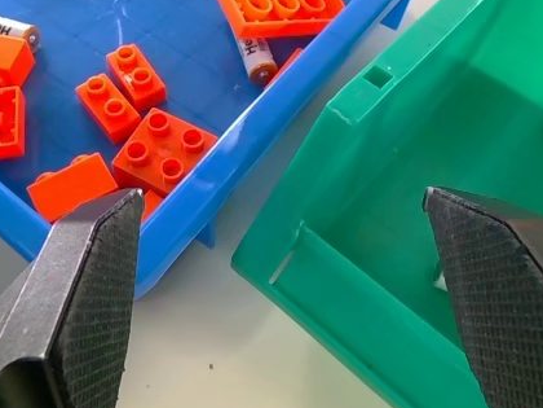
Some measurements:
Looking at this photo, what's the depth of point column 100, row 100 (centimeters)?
Around 21.3 centimeters.
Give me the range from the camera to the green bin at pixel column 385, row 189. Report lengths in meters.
Roughly 0.226 meters from the viewpoint.
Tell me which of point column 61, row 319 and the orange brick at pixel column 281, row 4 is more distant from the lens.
the orange brick at pixel column 281, row 4
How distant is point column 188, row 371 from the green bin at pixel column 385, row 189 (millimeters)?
112 millimeters
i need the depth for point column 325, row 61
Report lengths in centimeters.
Roughly 17.8 centimeters from the viewpoint.
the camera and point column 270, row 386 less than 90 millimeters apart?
no
